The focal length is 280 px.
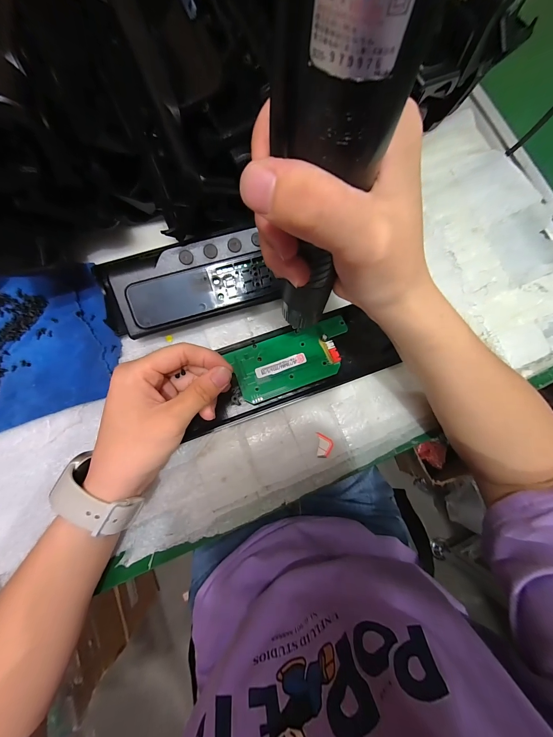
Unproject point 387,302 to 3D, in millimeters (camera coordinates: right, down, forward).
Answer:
(57, -34, 144)

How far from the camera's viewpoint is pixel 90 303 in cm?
27.1

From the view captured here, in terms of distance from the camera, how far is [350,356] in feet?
0.901

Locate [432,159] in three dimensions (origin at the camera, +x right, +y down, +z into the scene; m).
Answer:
(0.179, -0.240, 0.321)

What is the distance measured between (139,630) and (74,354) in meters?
1.053

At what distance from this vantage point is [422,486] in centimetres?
100.6

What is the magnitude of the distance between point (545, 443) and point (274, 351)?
228 millimetres

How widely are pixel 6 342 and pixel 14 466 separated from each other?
11.3 centimetres

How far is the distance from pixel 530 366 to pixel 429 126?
0.286m

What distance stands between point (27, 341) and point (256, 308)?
0.214 m

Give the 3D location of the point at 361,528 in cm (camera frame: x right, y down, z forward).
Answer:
(11.0, 20.9, 36.6)

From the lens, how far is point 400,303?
0.472 feet

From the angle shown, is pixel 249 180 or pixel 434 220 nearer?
pixel 249 180

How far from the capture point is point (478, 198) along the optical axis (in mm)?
312

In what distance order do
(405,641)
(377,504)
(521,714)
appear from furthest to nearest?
(377,504)
(405,641)
(521,714)

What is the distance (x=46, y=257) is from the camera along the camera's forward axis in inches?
8.88

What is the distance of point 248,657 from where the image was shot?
0.223 meters

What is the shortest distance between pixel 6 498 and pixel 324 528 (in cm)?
33.1

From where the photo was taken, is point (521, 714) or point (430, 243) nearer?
point (521, 714)

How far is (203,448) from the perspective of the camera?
0.255 metres

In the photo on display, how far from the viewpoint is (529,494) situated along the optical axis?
21.3cm

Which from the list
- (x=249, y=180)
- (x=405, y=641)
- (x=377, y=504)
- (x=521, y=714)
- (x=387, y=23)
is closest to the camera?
(x=387, y=23)

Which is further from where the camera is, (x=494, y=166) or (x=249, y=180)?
(x=494, y=166)
